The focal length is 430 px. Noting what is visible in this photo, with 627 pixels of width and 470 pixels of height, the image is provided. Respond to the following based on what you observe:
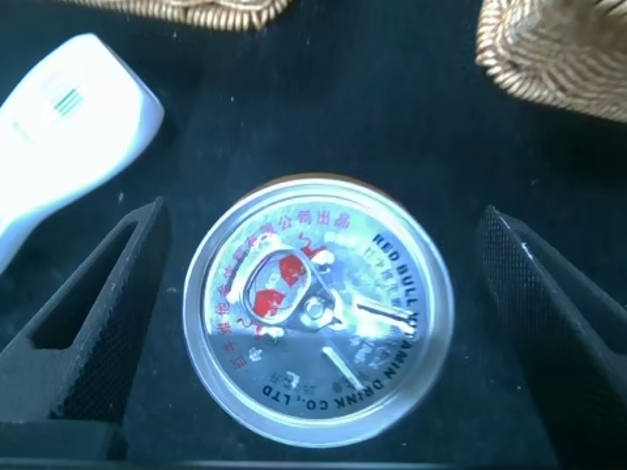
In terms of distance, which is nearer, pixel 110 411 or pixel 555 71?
pixel 110 411

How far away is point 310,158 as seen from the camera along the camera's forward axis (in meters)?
0.179

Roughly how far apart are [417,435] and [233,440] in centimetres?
8.0

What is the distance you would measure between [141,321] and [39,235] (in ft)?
0.379

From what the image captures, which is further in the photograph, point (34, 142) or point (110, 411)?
point (34, 142)

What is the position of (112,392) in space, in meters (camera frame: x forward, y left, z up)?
(0.085, 0.042, -0.033)

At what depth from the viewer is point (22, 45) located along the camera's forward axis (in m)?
0.180

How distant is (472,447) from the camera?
0.181 m

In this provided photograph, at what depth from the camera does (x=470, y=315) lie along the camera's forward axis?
0.180 m

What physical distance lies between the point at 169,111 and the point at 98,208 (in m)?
0.053

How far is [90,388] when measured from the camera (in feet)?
0.249

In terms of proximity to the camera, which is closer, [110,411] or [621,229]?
[110,411]

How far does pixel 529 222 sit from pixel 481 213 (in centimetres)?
2.0

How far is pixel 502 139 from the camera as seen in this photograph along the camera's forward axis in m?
0.177

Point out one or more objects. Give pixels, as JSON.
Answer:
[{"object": "gold drink can", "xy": [320, 320]}]

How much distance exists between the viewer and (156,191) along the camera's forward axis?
181 mm

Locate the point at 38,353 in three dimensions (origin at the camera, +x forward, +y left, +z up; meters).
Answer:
(0.074, 0.050, -0.022)

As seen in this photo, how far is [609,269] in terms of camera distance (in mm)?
178
